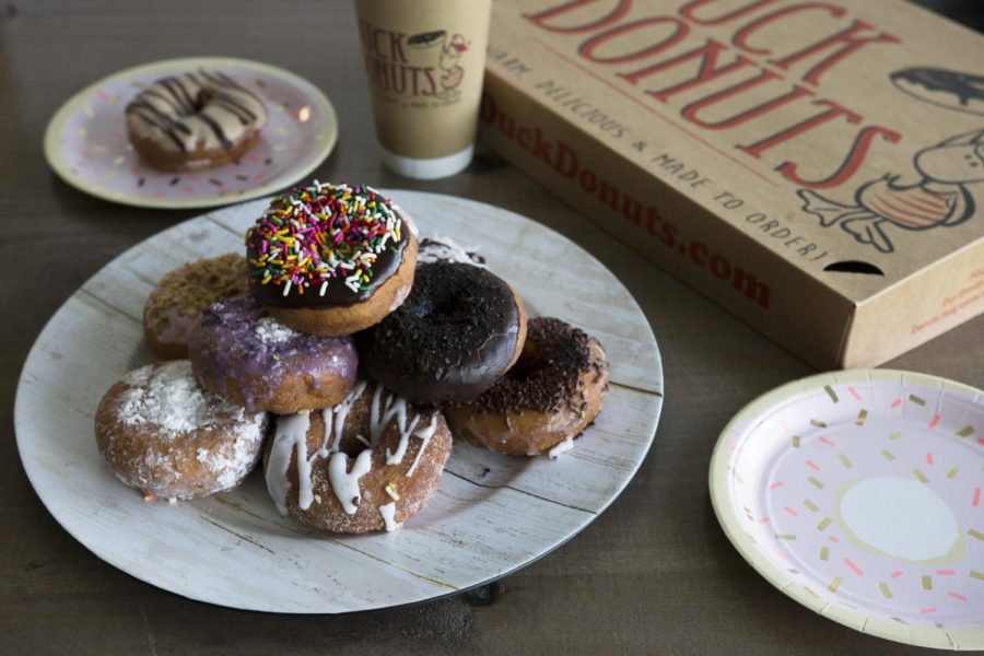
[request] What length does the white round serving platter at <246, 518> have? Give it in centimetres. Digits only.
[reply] 30.7
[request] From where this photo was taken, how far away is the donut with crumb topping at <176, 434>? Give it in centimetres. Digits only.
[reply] 68.3
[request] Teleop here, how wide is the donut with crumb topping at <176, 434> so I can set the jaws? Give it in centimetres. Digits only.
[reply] 8.0
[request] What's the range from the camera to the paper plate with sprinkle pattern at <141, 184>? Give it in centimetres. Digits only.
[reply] 89.6
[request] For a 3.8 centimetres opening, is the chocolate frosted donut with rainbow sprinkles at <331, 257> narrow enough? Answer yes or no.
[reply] no
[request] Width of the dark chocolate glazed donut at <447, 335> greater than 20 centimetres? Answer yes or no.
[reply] no
